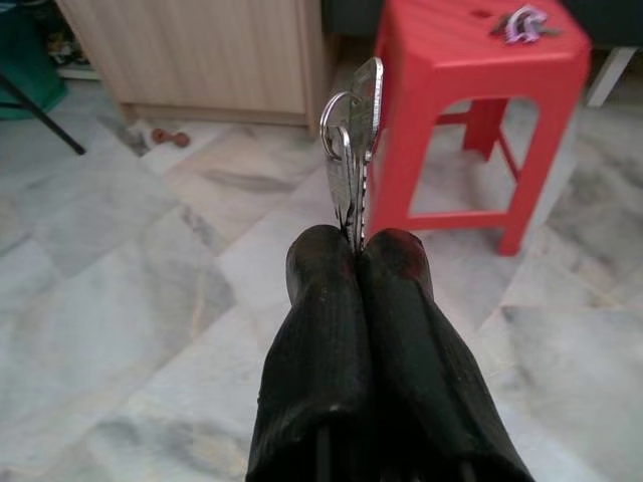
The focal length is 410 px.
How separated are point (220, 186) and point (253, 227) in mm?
166

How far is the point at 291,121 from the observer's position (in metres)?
1.117

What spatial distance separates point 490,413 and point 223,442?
2.382 ft

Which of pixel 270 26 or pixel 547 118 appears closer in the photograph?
pixel 547 118

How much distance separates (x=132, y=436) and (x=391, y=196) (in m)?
0.627

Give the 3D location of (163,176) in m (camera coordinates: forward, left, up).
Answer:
(1.063, 0.430, 0.169)

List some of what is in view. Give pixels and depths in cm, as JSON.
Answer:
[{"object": "keys", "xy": [353, 151], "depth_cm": 9.6}]

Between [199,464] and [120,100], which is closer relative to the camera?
[199,464]

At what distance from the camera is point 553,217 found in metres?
0.942

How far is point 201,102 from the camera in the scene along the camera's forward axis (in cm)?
108.4

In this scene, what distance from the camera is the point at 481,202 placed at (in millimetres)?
971

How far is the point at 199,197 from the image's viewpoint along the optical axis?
101.7cm

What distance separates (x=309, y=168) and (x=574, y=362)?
2.381 ft

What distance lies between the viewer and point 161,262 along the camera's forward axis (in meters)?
0.910

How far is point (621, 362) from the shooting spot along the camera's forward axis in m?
0.759

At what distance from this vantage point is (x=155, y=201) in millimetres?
1015

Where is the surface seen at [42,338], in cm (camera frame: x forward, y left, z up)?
(82.8, 58.7, -20.4)

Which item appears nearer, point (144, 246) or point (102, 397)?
point (102, 397)
